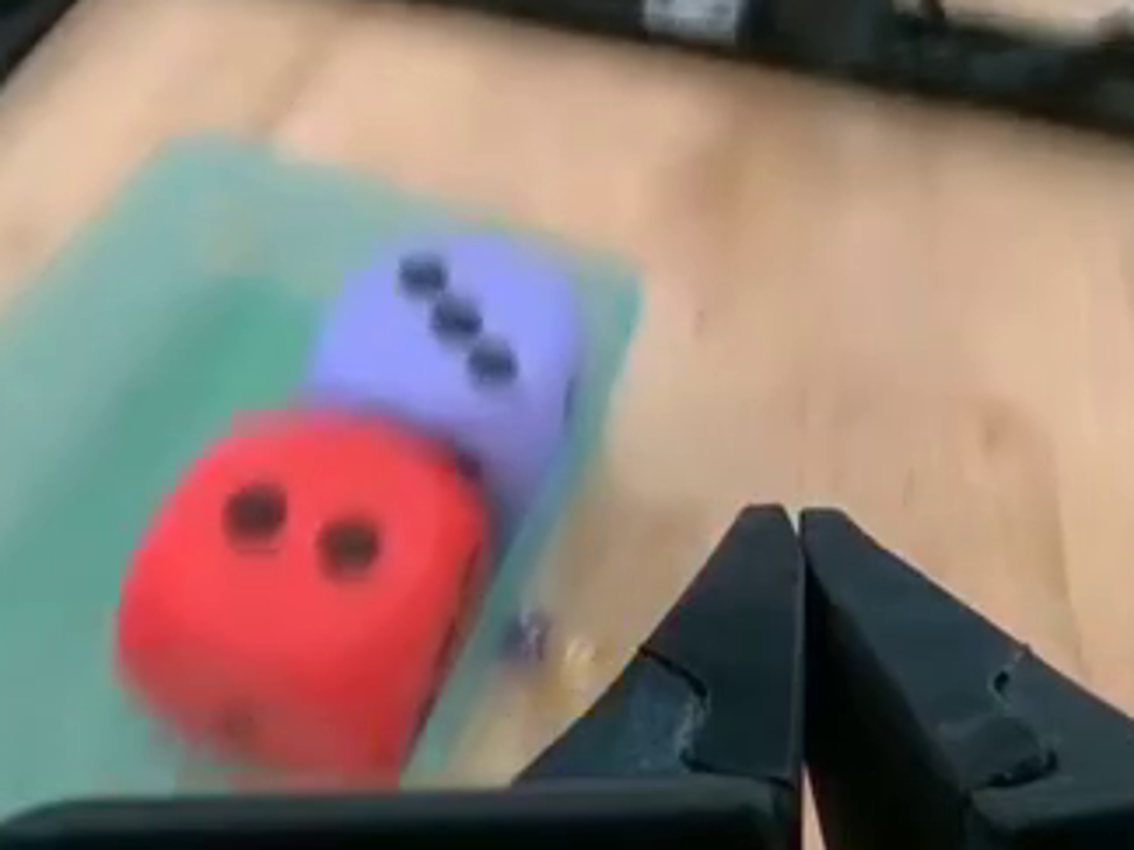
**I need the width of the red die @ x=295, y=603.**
Just about 8.2 centimetres.

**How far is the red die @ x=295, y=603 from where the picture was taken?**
I'd say 28.4 centimetres.

